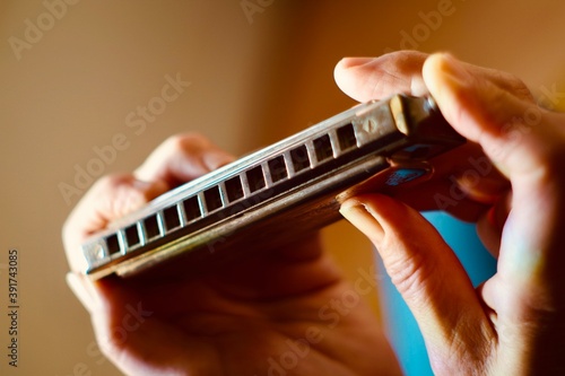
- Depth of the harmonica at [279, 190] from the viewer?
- 25.3 cm or so.
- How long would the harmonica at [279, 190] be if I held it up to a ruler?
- I'd put the harmonica at [279, 190] at 12.0 cm.
